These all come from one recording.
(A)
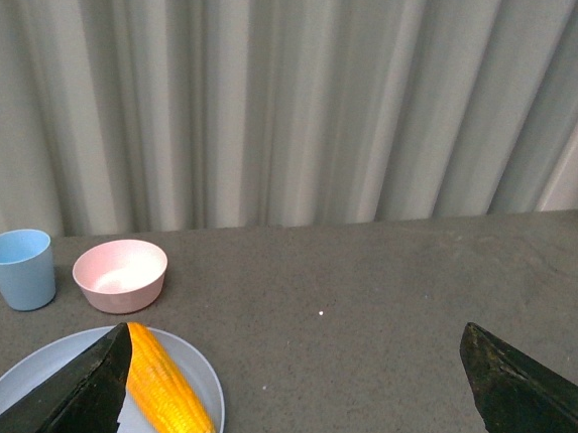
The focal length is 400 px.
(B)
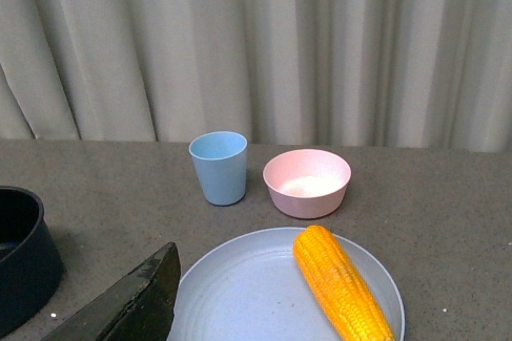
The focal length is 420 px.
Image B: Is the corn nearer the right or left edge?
right
